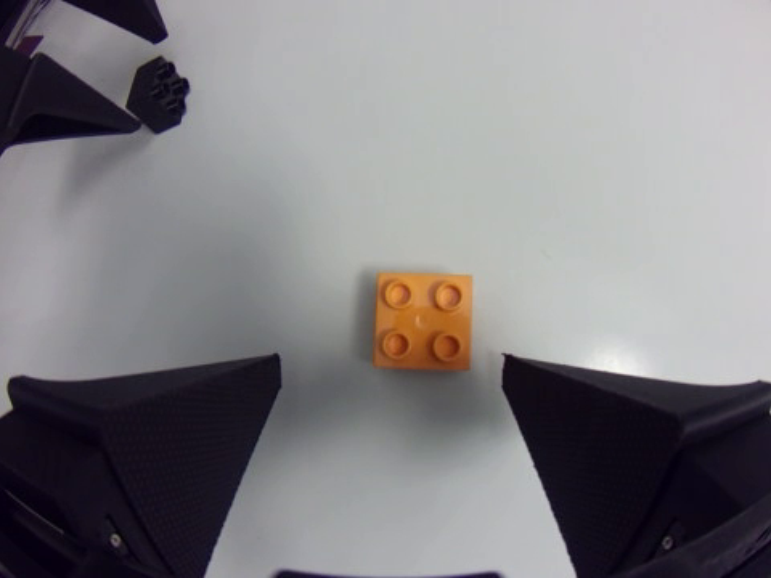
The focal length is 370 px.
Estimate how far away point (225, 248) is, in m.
0.150
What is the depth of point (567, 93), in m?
0.150
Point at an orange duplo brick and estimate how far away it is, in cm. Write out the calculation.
Position in the image: (423, 302)
Edges: (376, 319), (469, 323)
Size in the image = sqrt((469 - 376)^2 + (323 - 319)^2) = 93 px
Actual size ≈ 3.0 cm
Depth = focal length * actual size / size in the image = 370 * 3.0 / 93 = 11.9 cm
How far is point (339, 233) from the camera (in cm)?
14.6
